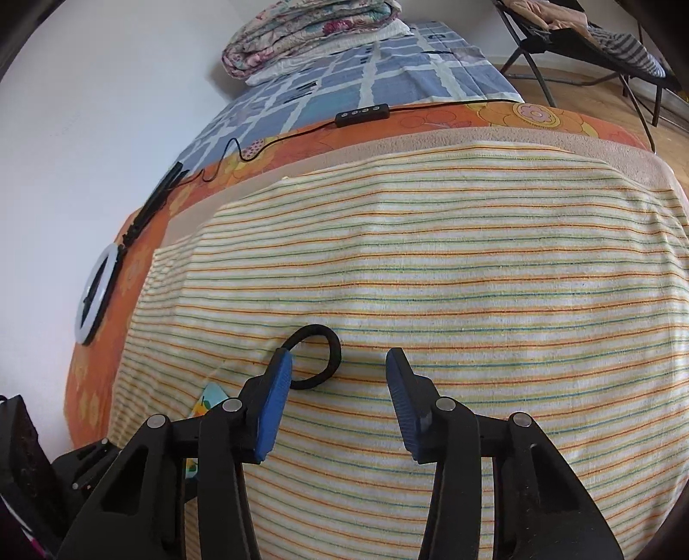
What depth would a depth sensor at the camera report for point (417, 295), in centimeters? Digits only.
13.6

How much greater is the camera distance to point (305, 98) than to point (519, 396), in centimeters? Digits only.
37.6

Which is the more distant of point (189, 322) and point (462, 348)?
point (189, 322)

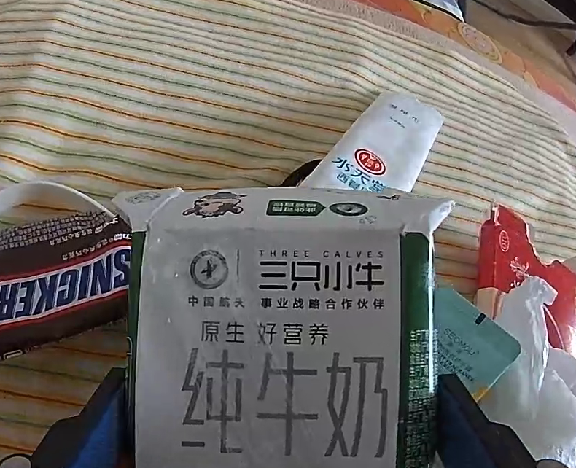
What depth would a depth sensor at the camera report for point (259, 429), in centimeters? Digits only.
9.2

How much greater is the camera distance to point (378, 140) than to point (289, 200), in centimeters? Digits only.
8.6

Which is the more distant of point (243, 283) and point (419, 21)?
point (419, 21)

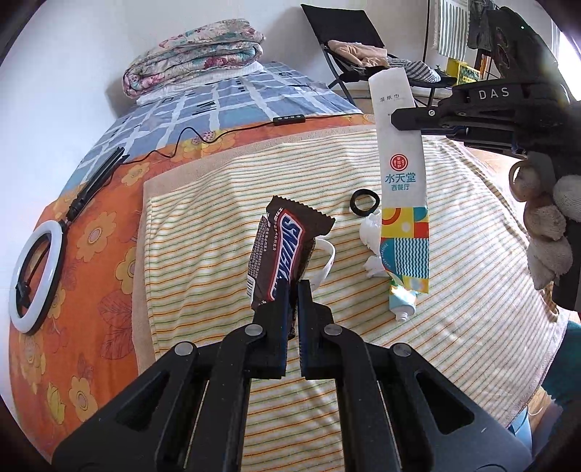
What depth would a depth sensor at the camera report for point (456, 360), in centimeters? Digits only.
13.8

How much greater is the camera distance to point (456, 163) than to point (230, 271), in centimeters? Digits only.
11.6

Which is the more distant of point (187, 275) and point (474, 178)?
point (474, 178)

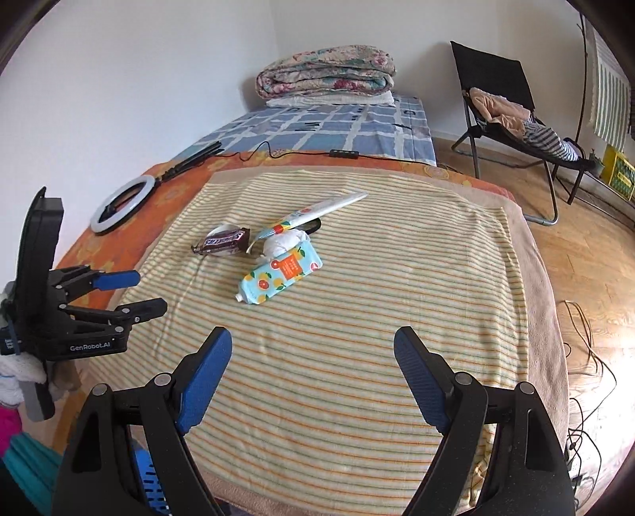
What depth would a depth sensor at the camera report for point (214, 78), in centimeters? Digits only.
88.3

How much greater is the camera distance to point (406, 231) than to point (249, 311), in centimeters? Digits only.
5.7

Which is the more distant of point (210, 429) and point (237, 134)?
point (237, 134)

